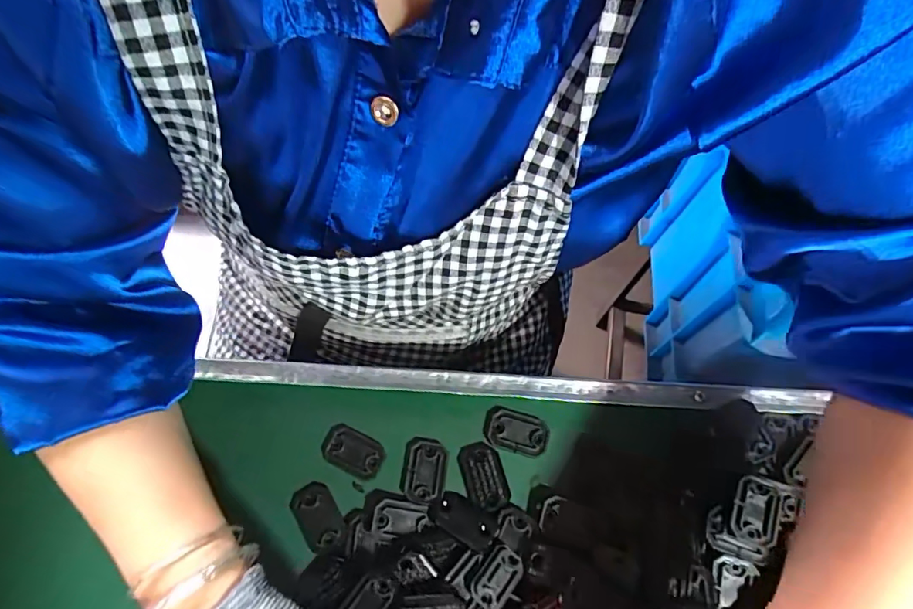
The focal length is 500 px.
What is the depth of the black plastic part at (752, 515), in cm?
31.9
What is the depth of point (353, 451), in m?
0.35
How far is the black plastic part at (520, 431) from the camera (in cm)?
35.8
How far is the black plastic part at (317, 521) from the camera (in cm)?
33.9
